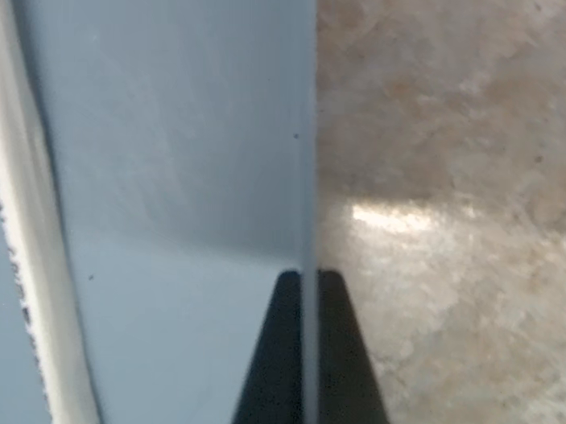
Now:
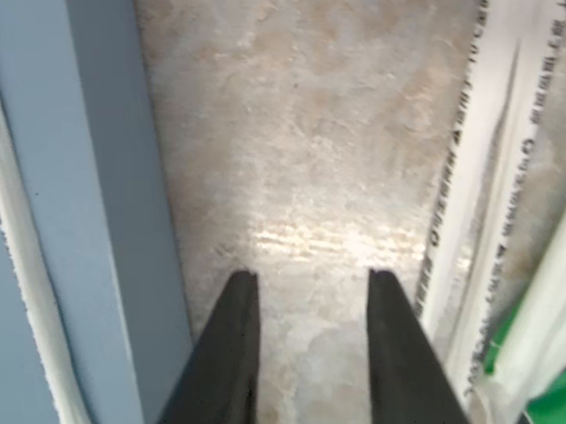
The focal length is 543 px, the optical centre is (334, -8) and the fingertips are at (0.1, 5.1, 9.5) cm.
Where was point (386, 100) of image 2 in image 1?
out of view
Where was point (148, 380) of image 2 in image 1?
out of view
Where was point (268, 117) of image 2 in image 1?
[484, 197]
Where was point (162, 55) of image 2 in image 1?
[332, 84]
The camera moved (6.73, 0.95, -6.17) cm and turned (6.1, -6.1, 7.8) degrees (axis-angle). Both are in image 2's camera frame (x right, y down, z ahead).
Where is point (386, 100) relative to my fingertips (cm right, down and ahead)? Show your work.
Match in image 1: out of view, so can't triangulate
Estimated depth ≈ 15.5 cm
Right of the camera ≈ 1.5 cm
Down from the camera ≈ 2.9 cm
From the fingertips = (right, down, depth) - fingertips = (1.5, 2.9, 15.5) - (0.1, 5.1, 9.5) = (1.4, -2.2, 6.0) cm
Between the fingers? no
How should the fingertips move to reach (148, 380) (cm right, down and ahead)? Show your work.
Match in image 1: out of view, so can't triangulate
Estimated depth ≈ 13.9 cm
Right of the camera ≈ -4.8 cm
Down from the camera ≈ 9.3 cm
From the fingertips = (right, down, depth) - fingertips = (-4.8, 9.3, 13.9) - (0.1, 5.1, 9.5) = (-4.9, 4.2, 4.4) cm
Between the fingers? no
